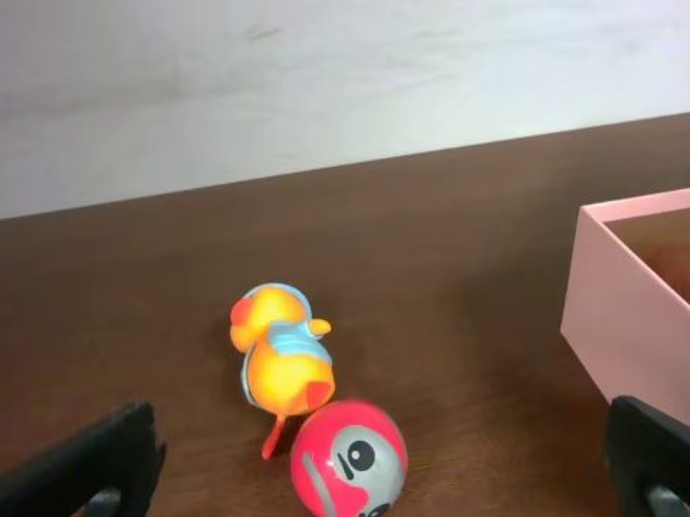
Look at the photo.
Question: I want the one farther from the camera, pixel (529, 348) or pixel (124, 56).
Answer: pixel (124, 56)

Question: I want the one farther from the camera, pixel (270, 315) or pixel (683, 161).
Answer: pixel (683, 161)

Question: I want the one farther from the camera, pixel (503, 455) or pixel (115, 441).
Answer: pixel (503, 455)

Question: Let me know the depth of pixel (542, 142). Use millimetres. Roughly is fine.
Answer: 595 mm

